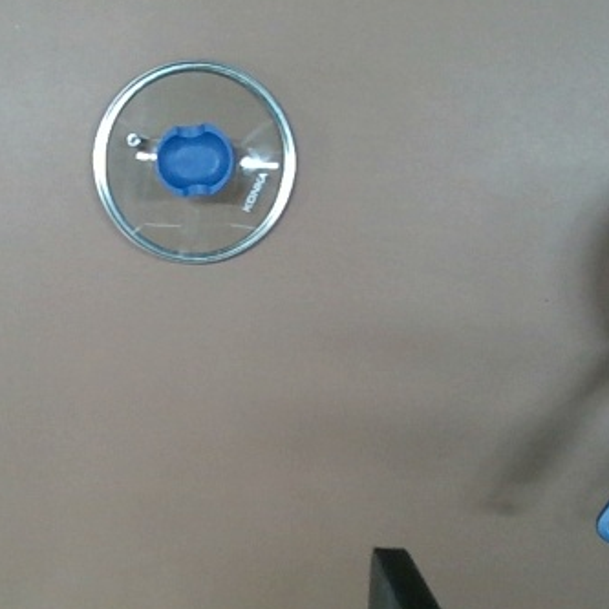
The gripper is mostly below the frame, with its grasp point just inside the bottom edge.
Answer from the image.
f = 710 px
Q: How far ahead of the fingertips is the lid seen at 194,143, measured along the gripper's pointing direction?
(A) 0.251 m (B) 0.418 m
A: (B) 0.418 m
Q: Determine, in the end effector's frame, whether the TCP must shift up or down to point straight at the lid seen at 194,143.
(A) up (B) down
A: (A) up
